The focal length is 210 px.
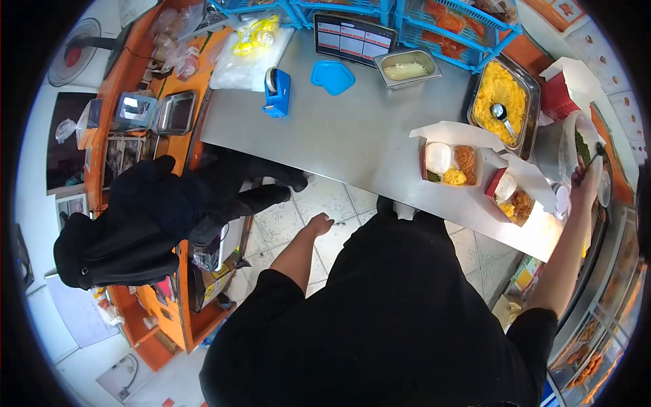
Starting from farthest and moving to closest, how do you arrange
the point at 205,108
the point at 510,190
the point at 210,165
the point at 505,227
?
the point at 210,165 > the point at 205,108 > the point at 505,227 > the point at 510,190

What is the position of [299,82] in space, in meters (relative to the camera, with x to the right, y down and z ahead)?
(-0.128, -0.448, 0.619)

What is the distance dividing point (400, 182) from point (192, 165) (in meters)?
0.904

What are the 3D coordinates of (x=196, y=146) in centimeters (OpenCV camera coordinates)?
(-64.6, -29.9, 77.1)

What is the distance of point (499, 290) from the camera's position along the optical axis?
1364mm

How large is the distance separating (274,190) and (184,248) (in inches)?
28.46

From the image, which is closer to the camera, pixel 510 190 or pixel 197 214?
pixel 510 190

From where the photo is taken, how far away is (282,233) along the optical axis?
1708mm

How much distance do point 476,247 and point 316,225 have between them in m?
1.427

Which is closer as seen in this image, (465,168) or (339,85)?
(465,168)

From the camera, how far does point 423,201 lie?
604mm

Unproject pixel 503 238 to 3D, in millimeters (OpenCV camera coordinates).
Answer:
(612, 98, 575)

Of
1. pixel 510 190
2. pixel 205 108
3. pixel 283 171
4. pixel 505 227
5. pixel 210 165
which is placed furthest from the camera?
pixel 283 171

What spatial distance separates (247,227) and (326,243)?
27.85 inches

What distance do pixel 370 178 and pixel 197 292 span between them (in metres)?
1.612

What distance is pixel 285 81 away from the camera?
57.6 centimetres

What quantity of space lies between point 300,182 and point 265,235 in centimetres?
63.4

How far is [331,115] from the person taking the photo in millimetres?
609

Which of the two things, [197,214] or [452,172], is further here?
[197,214]

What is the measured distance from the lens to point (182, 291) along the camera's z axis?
99.2 cm

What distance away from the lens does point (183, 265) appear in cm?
96.6

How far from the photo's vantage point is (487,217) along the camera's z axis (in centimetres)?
56.7

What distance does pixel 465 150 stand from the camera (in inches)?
20.03
